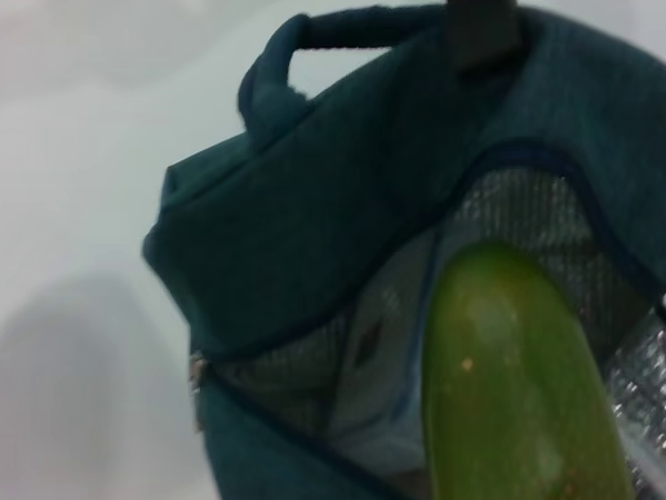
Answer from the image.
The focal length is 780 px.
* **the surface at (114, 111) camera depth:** 530 millimetres
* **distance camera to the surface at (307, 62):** 563 millimetres
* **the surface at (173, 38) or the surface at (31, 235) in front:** the surface at (31, 235)
